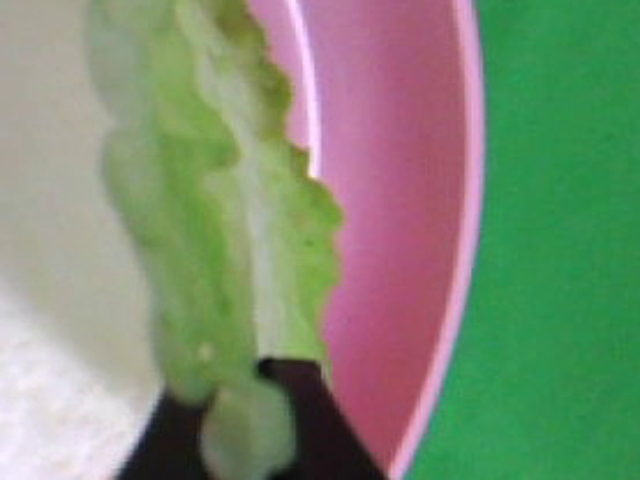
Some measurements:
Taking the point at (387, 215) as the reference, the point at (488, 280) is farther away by 4.4 cm.
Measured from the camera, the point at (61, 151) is 15.5 cm away.
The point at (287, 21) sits 18.8 cm from the camera.
